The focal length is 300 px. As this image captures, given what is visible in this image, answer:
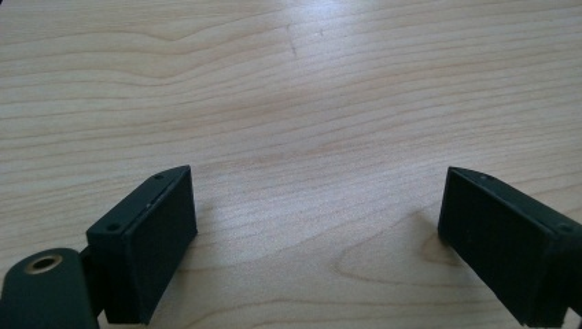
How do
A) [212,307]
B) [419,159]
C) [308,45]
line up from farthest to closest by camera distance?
[308,45] → [419,159] → [212,307]

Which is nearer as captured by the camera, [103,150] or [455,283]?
[455,283]

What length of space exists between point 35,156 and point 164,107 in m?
0.052

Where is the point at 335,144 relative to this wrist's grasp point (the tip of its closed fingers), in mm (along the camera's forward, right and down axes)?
(6, 8, -14)

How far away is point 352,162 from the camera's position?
115 mm

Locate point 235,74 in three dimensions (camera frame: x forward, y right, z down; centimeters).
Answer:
(13.6, -2.5, -4.1)

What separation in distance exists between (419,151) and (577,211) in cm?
5.7

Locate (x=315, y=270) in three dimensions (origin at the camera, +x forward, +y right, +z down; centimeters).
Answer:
(9.6, 0.8, 3.5)

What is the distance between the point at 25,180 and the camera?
11.1 cm

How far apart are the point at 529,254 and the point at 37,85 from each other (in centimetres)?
18.7

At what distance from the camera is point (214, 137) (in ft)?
0.392

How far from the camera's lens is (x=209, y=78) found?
0.135m

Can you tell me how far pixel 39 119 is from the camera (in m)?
0.124

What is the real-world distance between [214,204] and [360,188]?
0.053 metres

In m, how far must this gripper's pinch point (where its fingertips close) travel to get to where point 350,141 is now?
0.022

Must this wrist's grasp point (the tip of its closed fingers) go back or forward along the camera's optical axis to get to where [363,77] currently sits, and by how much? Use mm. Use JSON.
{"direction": "forward", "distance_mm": 23}

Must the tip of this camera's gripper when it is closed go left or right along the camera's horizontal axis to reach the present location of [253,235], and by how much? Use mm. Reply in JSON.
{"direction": "left", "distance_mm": 23}

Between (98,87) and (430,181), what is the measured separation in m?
0.146

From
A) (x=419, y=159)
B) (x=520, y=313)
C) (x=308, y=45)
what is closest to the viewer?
(x=520, y=313)

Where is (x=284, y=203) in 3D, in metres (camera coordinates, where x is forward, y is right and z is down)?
(0.107, -0.002, 0.014)

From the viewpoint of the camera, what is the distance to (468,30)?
15.1cm

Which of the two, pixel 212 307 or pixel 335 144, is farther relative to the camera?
pixel 335 144

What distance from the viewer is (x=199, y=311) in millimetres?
90

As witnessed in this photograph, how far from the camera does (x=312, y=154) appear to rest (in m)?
0.116

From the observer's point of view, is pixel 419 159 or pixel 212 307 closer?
pixel 212 307

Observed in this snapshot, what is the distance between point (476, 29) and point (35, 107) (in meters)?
0.212

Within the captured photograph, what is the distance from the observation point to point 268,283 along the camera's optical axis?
9.4cm
